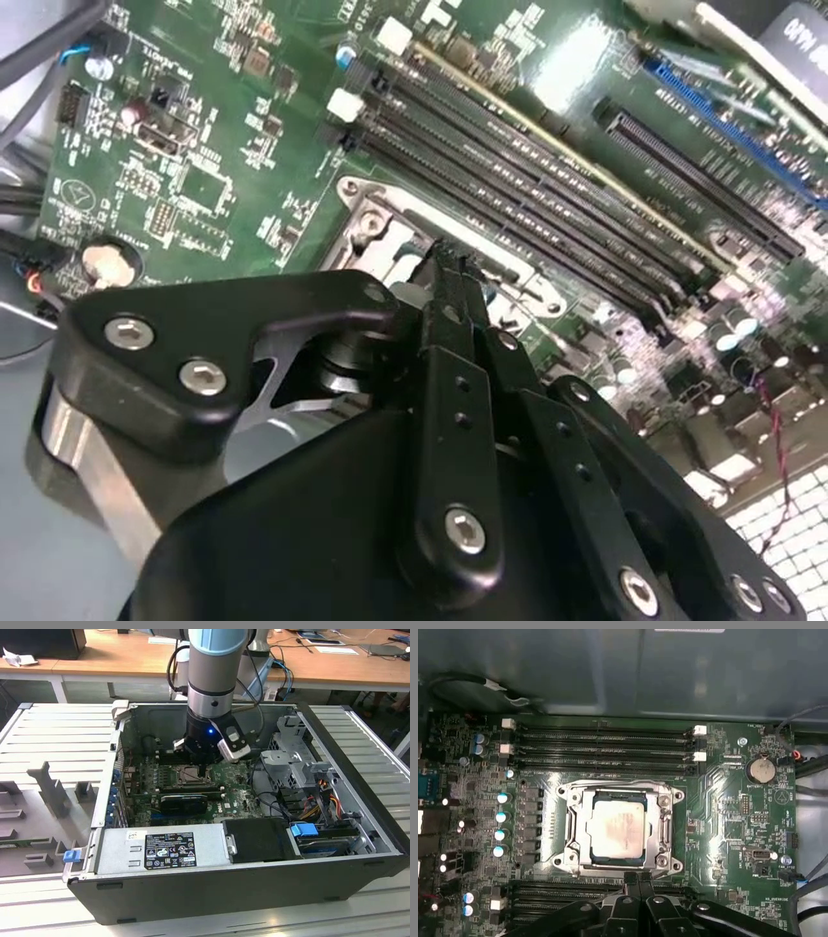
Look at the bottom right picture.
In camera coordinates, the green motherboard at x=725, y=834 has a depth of 8.0 in.
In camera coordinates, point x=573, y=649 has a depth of 5.0 in.
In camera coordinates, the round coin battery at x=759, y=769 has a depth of 7.9 in.
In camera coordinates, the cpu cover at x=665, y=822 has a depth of 7.8 in.
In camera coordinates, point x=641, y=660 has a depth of 5.2 in.
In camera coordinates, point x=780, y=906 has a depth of 7.8 in.
